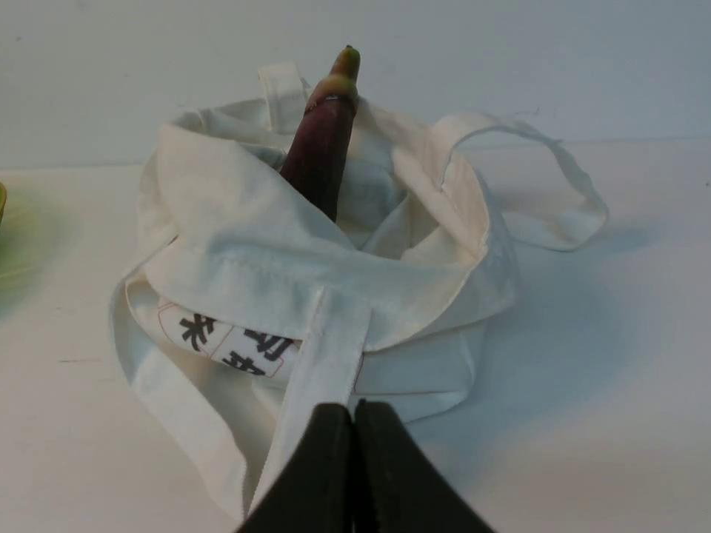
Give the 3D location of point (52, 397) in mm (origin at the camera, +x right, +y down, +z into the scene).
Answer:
(-148, 64, 320)

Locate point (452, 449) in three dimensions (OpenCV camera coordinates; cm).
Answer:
(4.2, 7.9, 29.1)

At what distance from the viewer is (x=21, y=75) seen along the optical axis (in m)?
0.505

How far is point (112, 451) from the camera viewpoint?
292mm

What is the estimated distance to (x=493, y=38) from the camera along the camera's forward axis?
1.621 ft

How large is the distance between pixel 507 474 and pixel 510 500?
0.042 ft

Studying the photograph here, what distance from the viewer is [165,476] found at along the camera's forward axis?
280 mm

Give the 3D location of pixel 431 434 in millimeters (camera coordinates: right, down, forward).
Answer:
(33, 74, 298)

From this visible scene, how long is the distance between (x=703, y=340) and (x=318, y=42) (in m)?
0.320

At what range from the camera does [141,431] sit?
30.0 centimetres

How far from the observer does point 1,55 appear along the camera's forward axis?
0.494 m

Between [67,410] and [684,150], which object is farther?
[684,150]

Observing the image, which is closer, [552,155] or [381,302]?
[381,302]

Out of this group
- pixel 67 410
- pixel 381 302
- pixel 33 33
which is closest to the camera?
pixel 381 302

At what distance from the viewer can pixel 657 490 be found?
27.7cm

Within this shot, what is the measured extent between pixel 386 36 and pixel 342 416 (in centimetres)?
42.7

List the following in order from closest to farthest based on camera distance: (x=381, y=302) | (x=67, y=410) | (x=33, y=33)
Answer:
(x=381, y=302) → (x=67, y=410) → (x=33, y=33)

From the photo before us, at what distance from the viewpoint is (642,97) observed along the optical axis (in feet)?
1.719

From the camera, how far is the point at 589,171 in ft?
1.632

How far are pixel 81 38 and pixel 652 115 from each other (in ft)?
1.428

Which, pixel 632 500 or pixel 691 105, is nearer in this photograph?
pixel 632 500

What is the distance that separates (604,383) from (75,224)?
351 millimetres

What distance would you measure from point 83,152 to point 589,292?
0.407 metres
